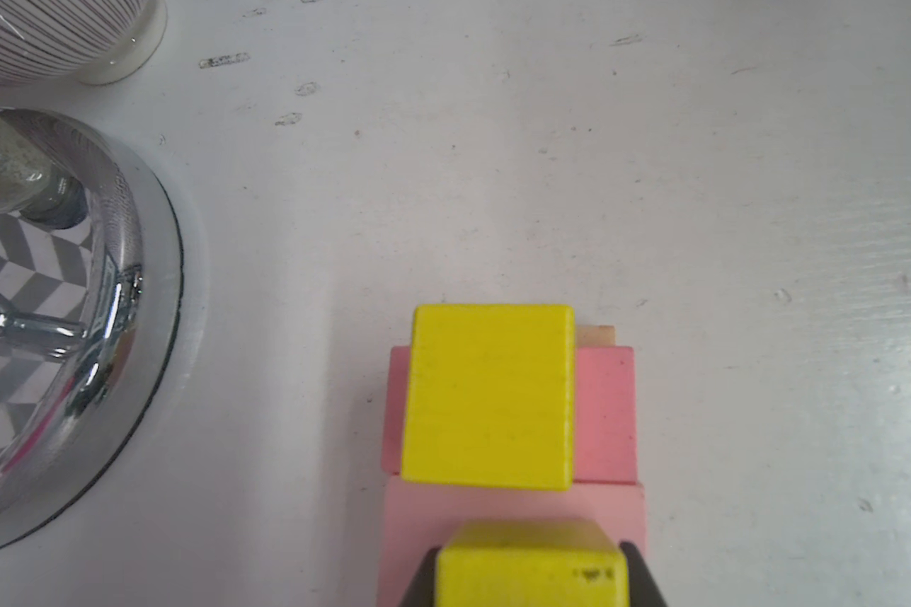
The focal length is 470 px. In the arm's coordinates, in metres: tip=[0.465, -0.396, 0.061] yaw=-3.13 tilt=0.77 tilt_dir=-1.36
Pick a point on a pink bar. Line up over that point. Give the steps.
Pink bar: pixel (603, 506)
Going straight down, the gripper lands at: (513, 575)
Error right in the image ≈ 0.018 m
Error up in the image ≈ 0.011 m
Image right, in the arm's axes = (cos(yaw), sin(yaw)) = (cos(-3.13), sin(-3.13)) = (-1.000, -0.012)
Image up, in the arm's axes = (-sin(yaw), cos(yaw)) = (0.012, -1.000)
Move = error right * image right + error up * image up = 0.018 * (-1.000, -0.012) + 0.011 * (0.012, -1.000) = (-0.018, -0.011) m
New position = tip + move = (0.465, -0.396) + (-0.018, -0.011) = (0.447, -0.407) m
Distance to move = sqrt((-0.018)^2 + (-0.011)^2) = 0.021 m
Already lined up (within 0.02 m)? 0.021 >= 0.02, so no
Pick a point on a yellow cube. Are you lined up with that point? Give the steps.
Yellow cube: pixel (490, 373)
Going straight down, the gripper lands at: (513, 575)
Error right in the image ≈ 0.000 m
Error up in the image ≈ 0.034 m
Image right, in the arm's axes = (cos(yaw), sin(yaw)) = (cos(-3.13), sin(-3.13)) = (-1.000, -0.012)
Image up, in the arm's axes = (-sin(yaw), cos(yaw)) = (0.012, -1.000)
Move = error right * image right + error up * image up = 0.000 * (-1.000, -0.012) + 0.034 * (0.012, -1.000) = (0.000, -0.034) m
New position = tip + move = (0.465, -0.396) + (0.000, -0.034) = (0.465, -0.430) m
Distance to move = sqrt(0.000^2 + (-0.034)^2) = 0.034 m
Lined up (within 0.02 m)? 0.034 >= 0.02, so no
